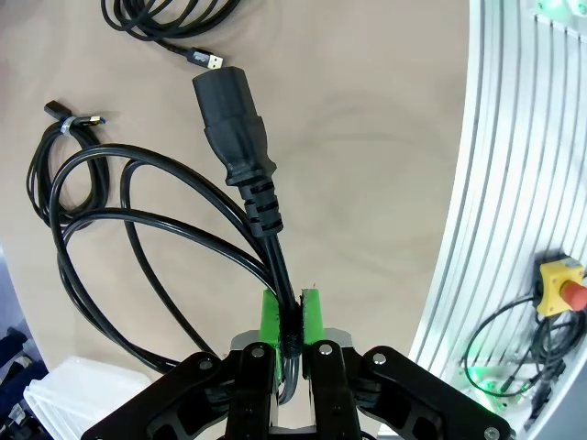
So how far away from us is the spot at x=367, y=45 in this picture? Answer in a sentence. That's 24.0 cm.
Is the distance from the camera to the spot at x=365, y=328 smaller than the distance from the camera to the spot at x=507, y=256? Write 1 for yes and 0 for no. 1
what depth is the spot at x=500, y=126 at
Tell me briefly. Somewhere near 37.6 cm.
How far off is the spot at x=231, y=94 from whoever took this picture? Tell me briefly. Depth: 10.3 cm.
Give me the range from the camera to the spot at x=549, y=157. Answer in a sentence. I'd estimate 37.7 cm.
What depth does the camera see the spot at x=460, y=180 at? Tell me briefly. Roughly 41.2 cm from the viewpoint.
What's the straight distance from the spot at x=500, y=126 over to the spot at x=460, y=180? Tell me briefly. About 9.6 cm, straight-line.
